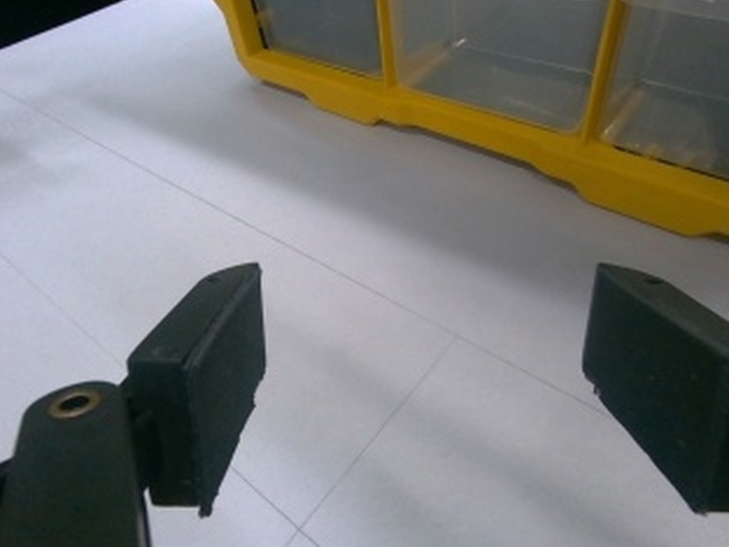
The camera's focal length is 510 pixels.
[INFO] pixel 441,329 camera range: 21.4 cm
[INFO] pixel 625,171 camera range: 22.8 cm
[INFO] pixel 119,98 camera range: 39.5 cm
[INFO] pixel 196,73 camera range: 41.1 cm
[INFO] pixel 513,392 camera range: 19.0 cm
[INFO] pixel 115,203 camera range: 30.2 cm
